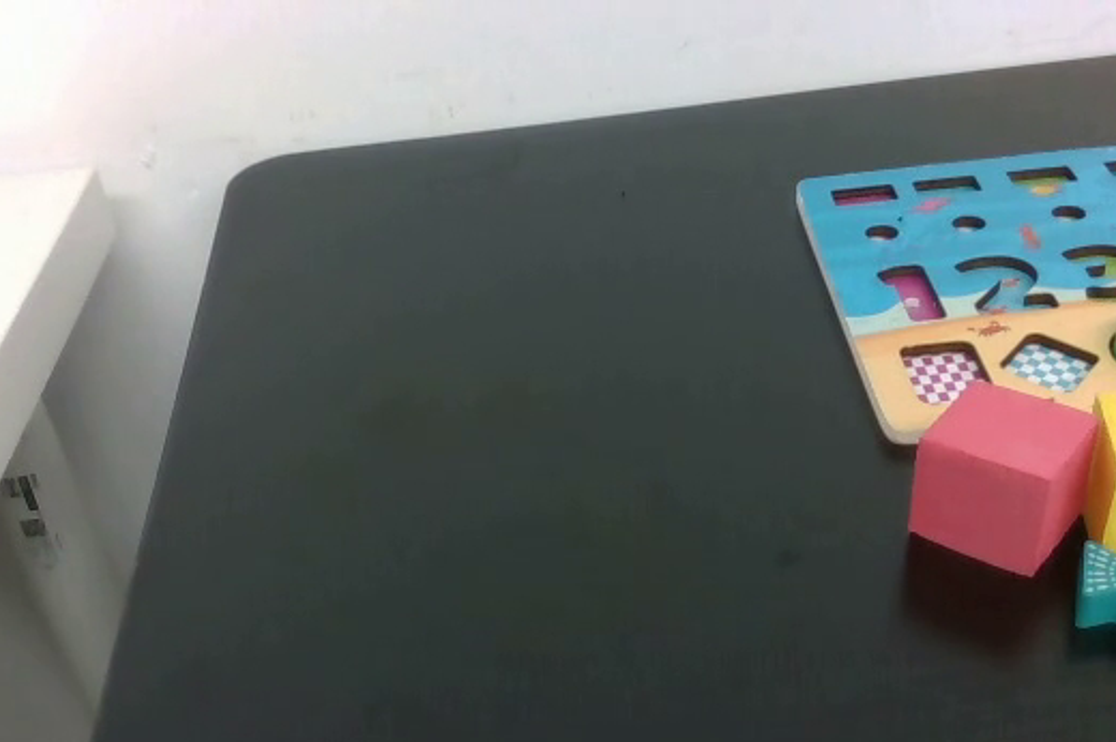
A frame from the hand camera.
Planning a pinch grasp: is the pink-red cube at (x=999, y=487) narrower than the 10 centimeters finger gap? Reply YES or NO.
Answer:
YES
